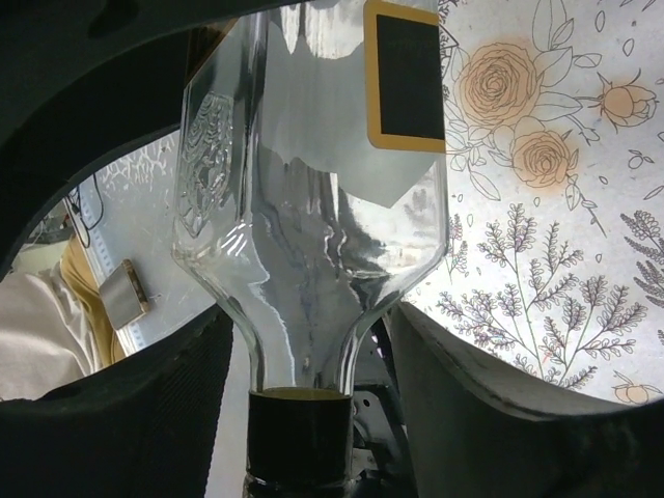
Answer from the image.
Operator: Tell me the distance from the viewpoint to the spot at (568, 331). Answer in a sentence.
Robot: Measured from the camera, the spot at (568, 331) is 23.0cm away.
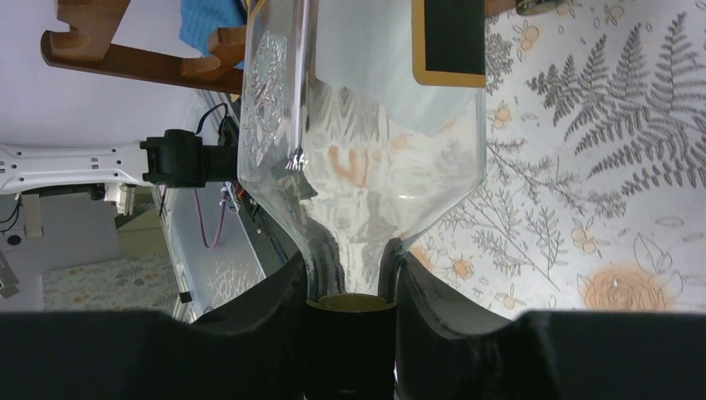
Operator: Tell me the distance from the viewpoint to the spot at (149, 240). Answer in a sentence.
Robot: Measured from the camera, the spot at (149, 240) is 259.8cm away.
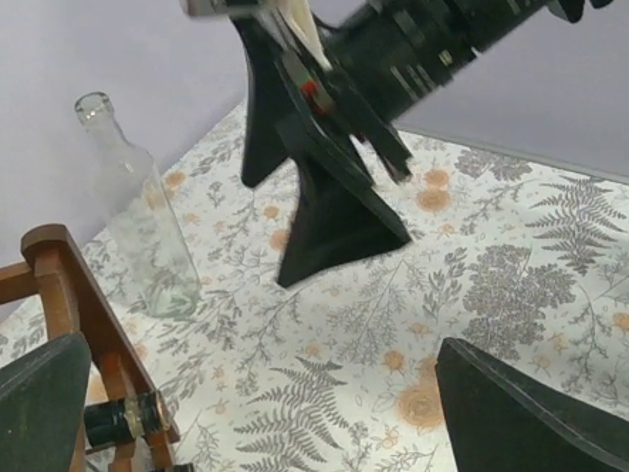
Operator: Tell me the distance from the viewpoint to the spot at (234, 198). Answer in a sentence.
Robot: Measured from the camera, the spot at (234, 198) is 79.6cm away.
